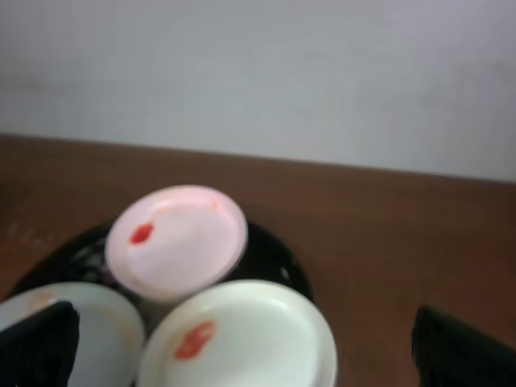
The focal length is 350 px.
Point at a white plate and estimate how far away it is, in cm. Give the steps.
Position in the image: (244, 338)
Edges: (153, 333), (331, 333)
Size in pixels = 331 - 153 = 178 px
Actual size ≈ 18.4 cm
Depth = focal length × actual size / size in pixels = 350 × 18.4 / 178 = 36.2 cm
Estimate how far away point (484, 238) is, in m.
0.489
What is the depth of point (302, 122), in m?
0.635
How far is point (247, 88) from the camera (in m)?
0.625
